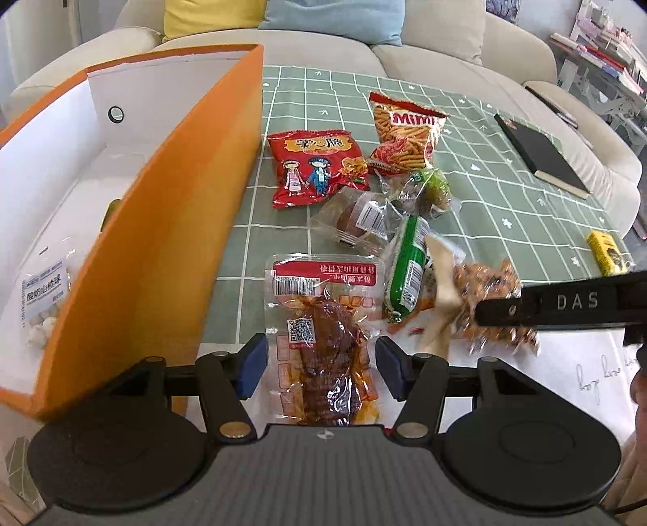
depth diff the point at (401, 147) - the point at (165, 351):
5.7 inches
the orange box at pixel (162, 226) distance to camera:
4.3 inches
which farther the point at (525, 386) or the meat pack at pixel (324, 324):
the meat pack at pixel (324, 324)
less depth (the point at (562, 221) vs the point at (376, 487)):
the point at (376, 487)
closest between the point at (438, 260) and the point at (542, 143):
the point at (438, 260)
